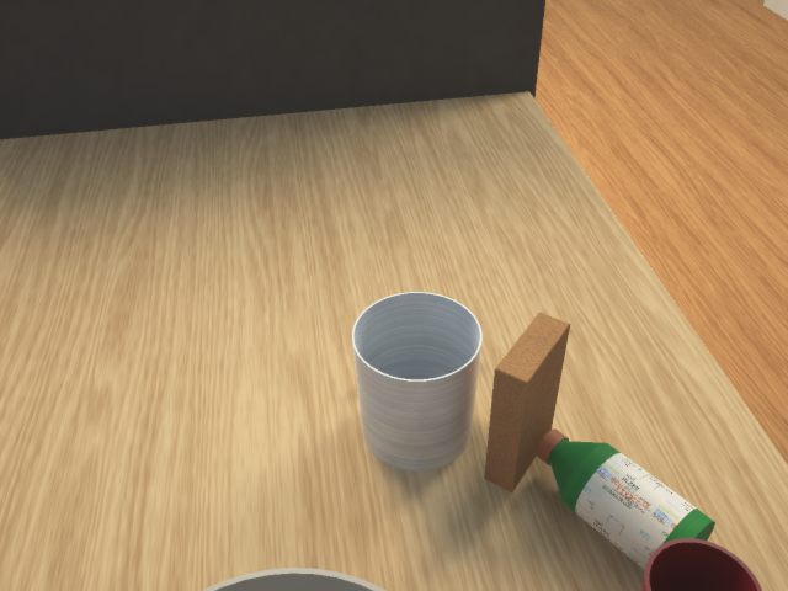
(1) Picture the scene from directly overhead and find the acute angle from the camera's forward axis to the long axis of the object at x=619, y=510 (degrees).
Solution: 40°
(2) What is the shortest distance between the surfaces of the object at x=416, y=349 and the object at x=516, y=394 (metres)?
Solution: 0.028 m
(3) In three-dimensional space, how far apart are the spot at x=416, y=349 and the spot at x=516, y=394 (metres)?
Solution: 0.165 m
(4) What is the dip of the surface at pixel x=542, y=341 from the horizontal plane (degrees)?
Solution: 0°
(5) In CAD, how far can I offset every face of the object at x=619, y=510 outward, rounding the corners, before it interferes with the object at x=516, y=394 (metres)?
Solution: 0.005 m
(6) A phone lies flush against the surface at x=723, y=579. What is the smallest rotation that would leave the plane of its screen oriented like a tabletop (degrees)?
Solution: 84°
